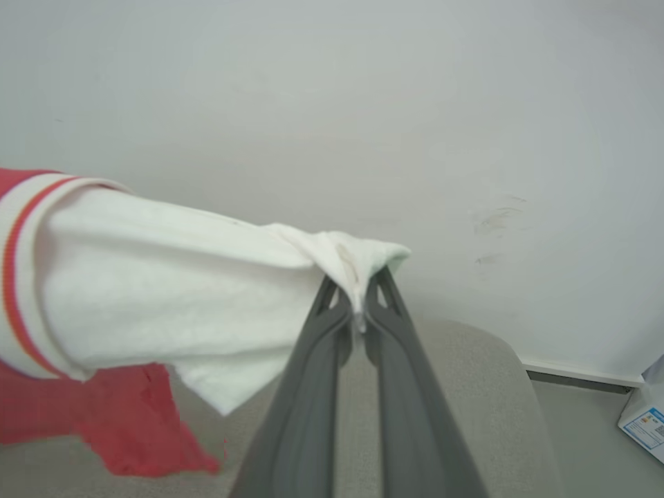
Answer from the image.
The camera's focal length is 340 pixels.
**Question:** what's the real distance the small sticker at [651, 428] to point [480, 351]
In cm, please.
**Answer:** about 53.8 cm

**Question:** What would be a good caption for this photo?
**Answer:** A robot gripper pinches a piece of fabric above a rounded grey surface.

**Question:** what depth is the small sticker at [651, 428] at
In cm, please.
**Answer:** about 65.8 cm

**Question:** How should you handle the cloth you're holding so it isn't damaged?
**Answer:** Keep a gentle grip and avoid yanking it.

**Question:** the depth at point [421, 248], in cm?
**Answer:** about 66.2 cm

**Question:** Is point [480, 351] nearer to the point the photo was taken from than point [277, 171]?
**Answer:** yep

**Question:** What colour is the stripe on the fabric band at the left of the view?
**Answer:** The stripe is red.

